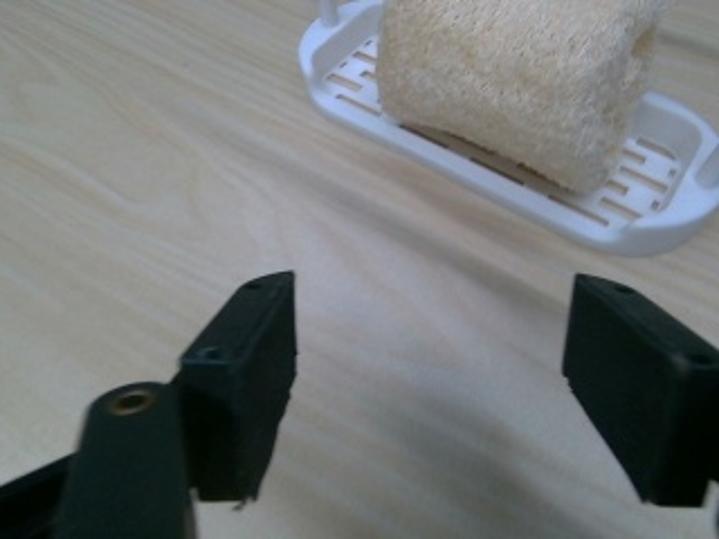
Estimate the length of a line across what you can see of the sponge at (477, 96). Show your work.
Actual size ≈ 8.2 cm
Opposite edges: (380, 96), (639, 96)
Size in pixels = 639 - 380 = 259 px
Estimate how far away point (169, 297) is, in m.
0.157
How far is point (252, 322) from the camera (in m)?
0.076
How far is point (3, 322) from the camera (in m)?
0.154
